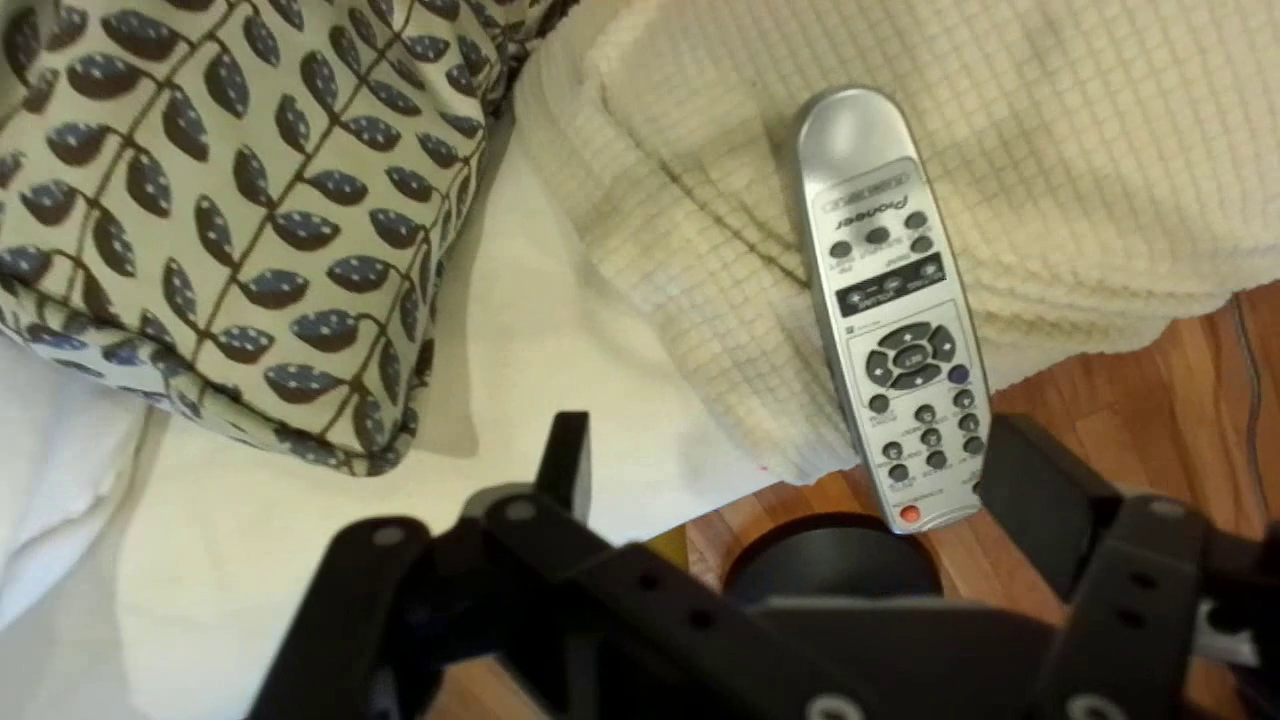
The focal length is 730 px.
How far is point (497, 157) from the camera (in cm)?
30.2
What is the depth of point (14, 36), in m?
0.21
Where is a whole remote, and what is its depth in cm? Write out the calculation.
Position in the image: (891, 300)
Endpoints: (831, 92), (950, 522)
Apparent span = √((950 - 831)² + (522 - 92)²) = 446 px
Actual span ≈ 15.9 cm
Distance from the camera = focal length · actual span / apparent span = 730 · 15.9 / 446 = 26.0 cm
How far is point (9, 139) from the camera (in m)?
0.21
